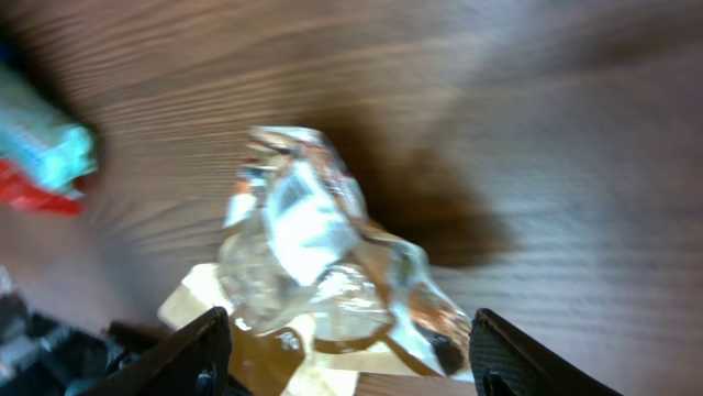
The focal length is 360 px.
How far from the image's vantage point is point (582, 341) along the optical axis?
0.17 metres

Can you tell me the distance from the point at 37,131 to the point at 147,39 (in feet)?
0.43

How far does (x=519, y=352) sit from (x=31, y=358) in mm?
4388

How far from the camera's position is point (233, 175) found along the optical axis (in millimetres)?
238

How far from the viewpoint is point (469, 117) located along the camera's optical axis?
0.490 feet

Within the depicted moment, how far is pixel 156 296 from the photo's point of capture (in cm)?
39.6

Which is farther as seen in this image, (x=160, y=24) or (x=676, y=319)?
(x=160, y=24)

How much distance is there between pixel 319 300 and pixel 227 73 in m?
0.13

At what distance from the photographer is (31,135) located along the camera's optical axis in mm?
266

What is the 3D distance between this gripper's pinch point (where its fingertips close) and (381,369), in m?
0.10

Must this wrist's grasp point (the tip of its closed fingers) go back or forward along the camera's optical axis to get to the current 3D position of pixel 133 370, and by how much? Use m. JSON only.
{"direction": "back", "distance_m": 0.033}

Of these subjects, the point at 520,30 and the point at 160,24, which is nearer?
the point at 520,30

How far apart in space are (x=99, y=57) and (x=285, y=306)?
219 mm

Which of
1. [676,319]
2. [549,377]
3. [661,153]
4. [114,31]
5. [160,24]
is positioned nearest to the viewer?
[549,377]

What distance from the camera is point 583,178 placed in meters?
0.14

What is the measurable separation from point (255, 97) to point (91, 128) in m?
0.19

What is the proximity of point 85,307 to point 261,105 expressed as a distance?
0.56 metres

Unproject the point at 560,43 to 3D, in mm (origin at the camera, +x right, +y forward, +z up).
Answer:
(74, 123, 53)

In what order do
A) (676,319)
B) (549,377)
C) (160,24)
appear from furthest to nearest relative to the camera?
(160,24)
(676,319)
(549,377)

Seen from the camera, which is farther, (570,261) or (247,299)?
(247,299)

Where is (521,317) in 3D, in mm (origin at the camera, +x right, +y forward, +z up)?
(89, 183, -62)

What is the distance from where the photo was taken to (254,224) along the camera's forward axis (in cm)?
18.7

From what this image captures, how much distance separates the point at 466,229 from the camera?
175mm

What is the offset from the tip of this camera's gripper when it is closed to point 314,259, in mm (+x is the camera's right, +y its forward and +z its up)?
(-15, 69, 6)

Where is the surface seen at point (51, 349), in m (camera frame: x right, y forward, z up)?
(-2.641, 3.133, -1.354)

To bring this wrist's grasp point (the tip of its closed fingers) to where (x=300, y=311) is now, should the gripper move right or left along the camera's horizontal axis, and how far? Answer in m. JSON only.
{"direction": "left", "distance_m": 0.025}

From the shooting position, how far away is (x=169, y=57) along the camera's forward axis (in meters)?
0.22
